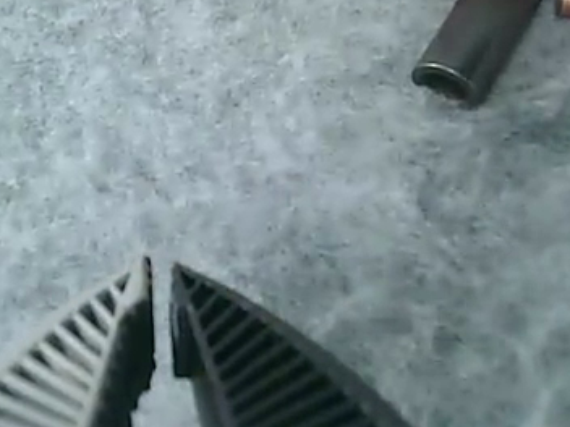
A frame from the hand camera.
In this photo, does the spot at pixel (509, 125) lie less than 40 cm from the point the shot was taken from? Return JSON.
Answer: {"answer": true}
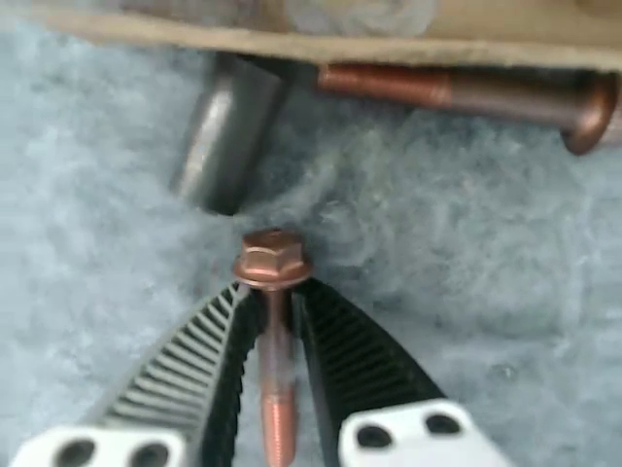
In this photo, does the copper bolt at (273, 261) lie less than 20 cm from the point the shot was taken from? Return JSON.
Answer: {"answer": true}
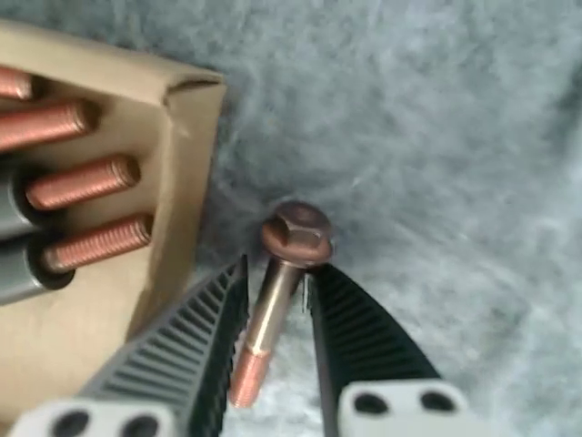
In this photo, does the copper-coloured bolt at (281, 269) lie less than 8 cm from the point the shot was taken from? Return JSON.
Answer: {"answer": false}
